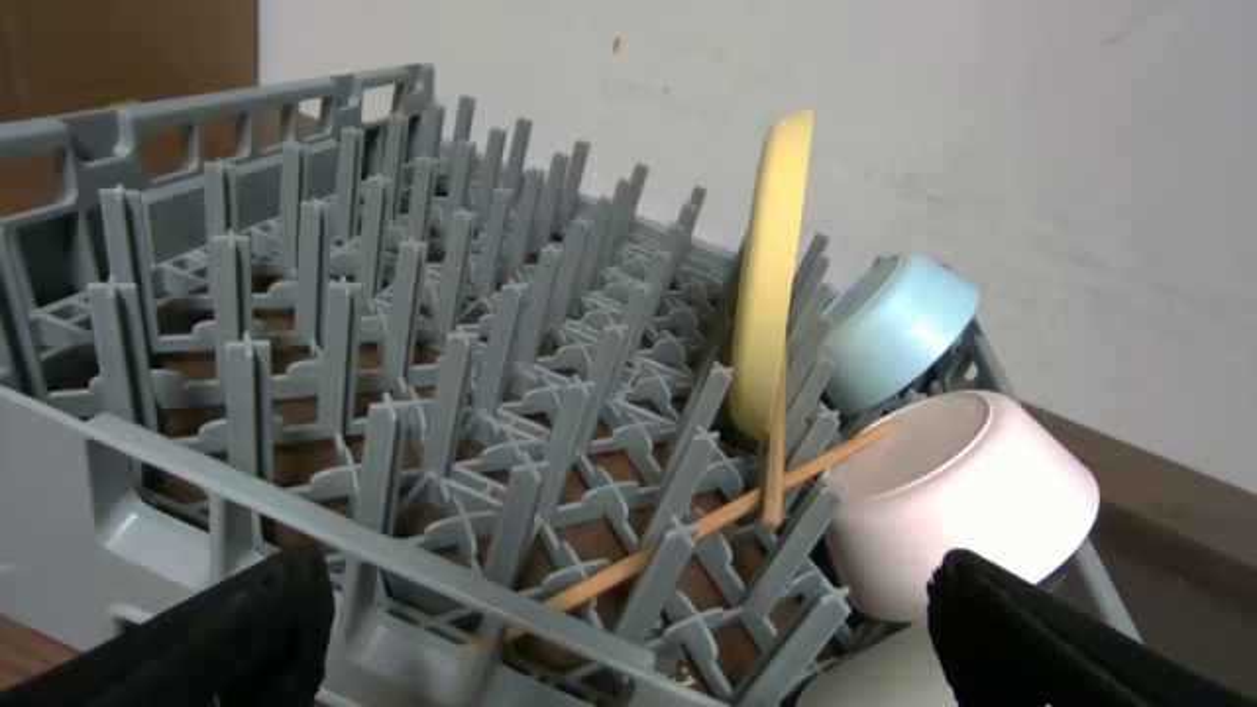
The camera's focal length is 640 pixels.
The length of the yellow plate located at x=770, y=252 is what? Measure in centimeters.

15.6 cm

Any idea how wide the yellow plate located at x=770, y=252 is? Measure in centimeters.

2.1 cm

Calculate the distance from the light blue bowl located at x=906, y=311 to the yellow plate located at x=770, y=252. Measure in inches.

5.8 in

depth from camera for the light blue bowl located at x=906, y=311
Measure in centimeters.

37.7 cm

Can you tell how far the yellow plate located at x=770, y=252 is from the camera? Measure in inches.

10.8 in

